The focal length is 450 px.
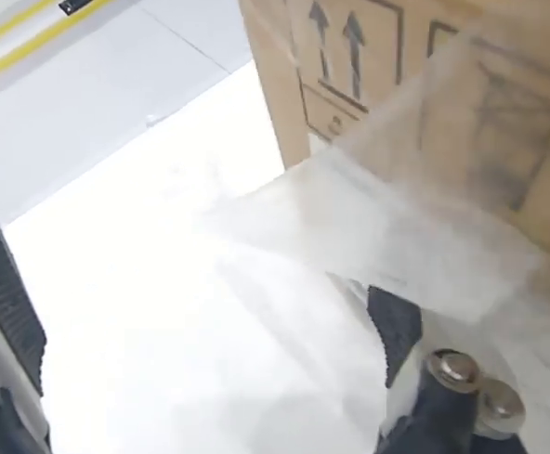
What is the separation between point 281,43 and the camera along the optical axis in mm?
108

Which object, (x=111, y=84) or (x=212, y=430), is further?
(x=111, y=84)

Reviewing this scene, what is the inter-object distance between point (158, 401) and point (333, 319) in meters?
0.089

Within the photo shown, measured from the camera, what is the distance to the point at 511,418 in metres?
0.086

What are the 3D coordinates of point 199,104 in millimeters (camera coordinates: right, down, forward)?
(-52, -86, 303)

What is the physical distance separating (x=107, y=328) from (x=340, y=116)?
0.574 ft

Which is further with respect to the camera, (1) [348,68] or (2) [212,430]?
(2) [212,430]

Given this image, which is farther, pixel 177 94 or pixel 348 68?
pixel 177 94

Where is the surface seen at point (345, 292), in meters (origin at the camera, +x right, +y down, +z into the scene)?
(0.032, 0.030, 0.215)

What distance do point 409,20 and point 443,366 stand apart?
0.061m

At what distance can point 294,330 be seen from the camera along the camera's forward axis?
0.211 m

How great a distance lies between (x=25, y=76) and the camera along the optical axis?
147.8 cm

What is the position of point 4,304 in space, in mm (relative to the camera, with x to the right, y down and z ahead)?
(-64, 19, 96)

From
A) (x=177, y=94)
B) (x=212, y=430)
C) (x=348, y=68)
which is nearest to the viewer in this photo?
(x=348, y=68)

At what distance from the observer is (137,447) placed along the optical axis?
0.635ft

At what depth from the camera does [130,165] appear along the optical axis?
11.20 inches

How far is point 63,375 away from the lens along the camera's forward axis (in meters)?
0.216

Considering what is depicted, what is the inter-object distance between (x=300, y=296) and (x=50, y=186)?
1137 millimetres

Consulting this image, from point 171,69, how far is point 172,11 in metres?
0.332

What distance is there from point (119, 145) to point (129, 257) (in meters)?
1.037

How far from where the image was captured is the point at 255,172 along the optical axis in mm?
264

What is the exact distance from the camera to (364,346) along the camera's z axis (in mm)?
202

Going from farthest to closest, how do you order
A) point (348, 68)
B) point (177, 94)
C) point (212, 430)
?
1. point (177, 94)
2. point (212, 430)
3. point (348, 68)
